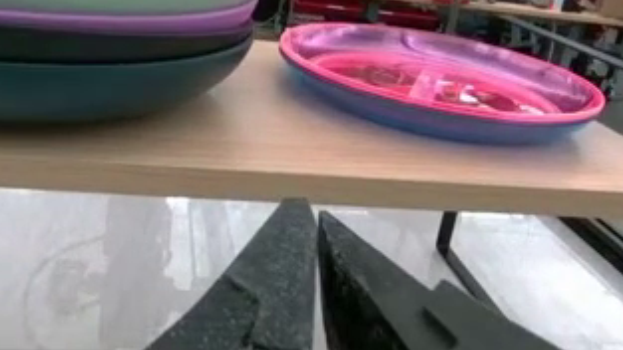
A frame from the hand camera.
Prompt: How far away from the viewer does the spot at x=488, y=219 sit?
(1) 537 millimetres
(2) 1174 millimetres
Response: 1

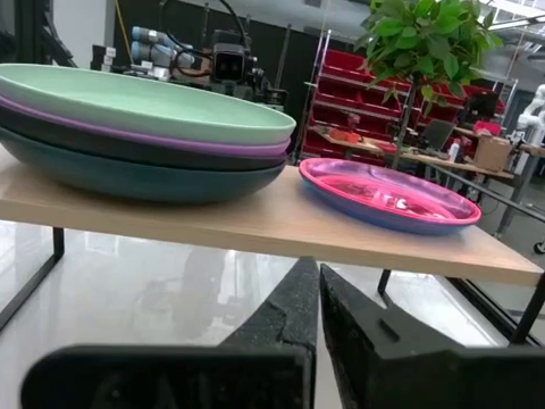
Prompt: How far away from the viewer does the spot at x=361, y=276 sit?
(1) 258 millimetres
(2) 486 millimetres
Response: 2

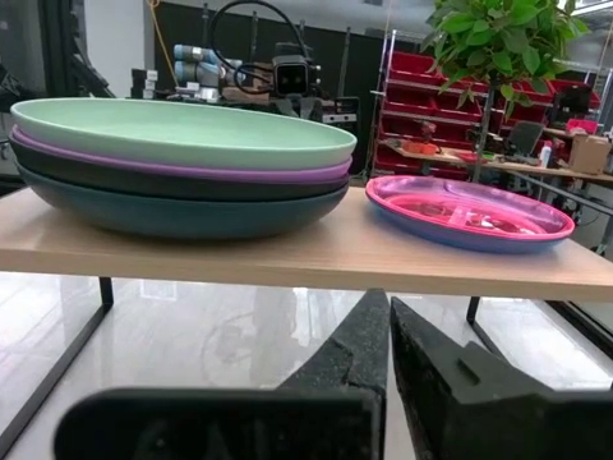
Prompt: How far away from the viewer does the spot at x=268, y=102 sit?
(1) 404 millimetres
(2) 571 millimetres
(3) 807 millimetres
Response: 2

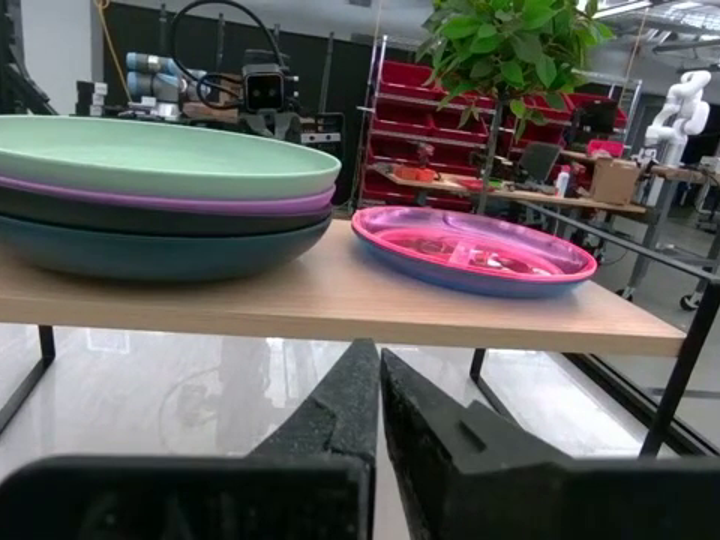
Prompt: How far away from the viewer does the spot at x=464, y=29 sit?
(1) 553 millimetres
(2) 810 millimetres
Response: 1

